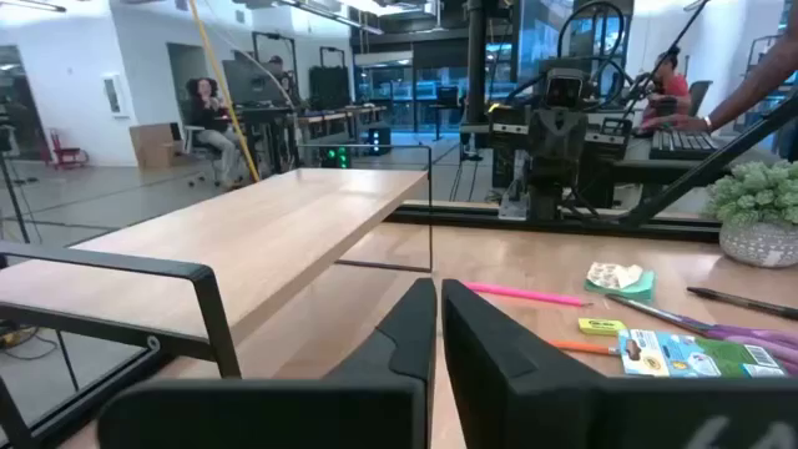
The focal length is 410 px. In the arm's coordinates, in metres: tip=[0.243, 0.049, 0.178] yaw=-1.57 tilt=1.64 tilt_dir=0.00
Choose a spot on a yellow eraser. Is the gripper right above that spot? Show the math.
Yellow eraser: at (594, 326)
Where the gripper would land: below the image
Gap right in the image ≈ 0.185 m
Gap up in the image ≈ 0.282 m
Image right, in the arm's axes = (cos(yaw), sin(yaw)) = (cos(-1.57), sin(-1.57)) = (0.001, -1.000)
Image up, in the arm's axes = (-sin(yaw), cos(yaw)) = (1.000, 0.001)
Move = gap right × image right + gap up × image up = 0.185 × (0.001, -1.000) + 0.282 × (1.000, 0.001) = (0.282, -0.185) m
Goal = tip + move = (0.243, 0.049) + (0.282, -0.185) = (0.525, -0.136) m
Distance to move = √(0.282² + (-0.185)²) = 0.337 m
Lined up (within 0.02 m)? 0.337 ≥ 0.02, so no
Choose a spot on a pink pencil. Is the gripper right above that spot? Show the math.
Pink pencil: at (533, 293)
Where the gripper would land: below the image
Gap right in the image ≈ 0.144 m
Gap up in the image ≈ 0.361 m
Image right, in the arm's axes = (cos(yaw), sin(yaw)) = (cos(-1.57), sin(-1.57)) = (0.001, -1.000)
Image up, in the arm's axes = (-sin(yaw), cos(yaw)) = (1.000, 0.001)
Move = gap right × image right + gap up × image up = 0.144 × (0.001, -1.000) + 0.361 × (1.000, 0.001) = (0.361, -0.144) m
Goal = tip + move = (0.243, 0.049) + (0.361, -0.144) = (0.604, -0.095) m
Distance to move = √(0.361² + (-0.144)²) = 0.389 m
Lined up (within 0.02 m)? 0.389 ≥ 0.02, so no
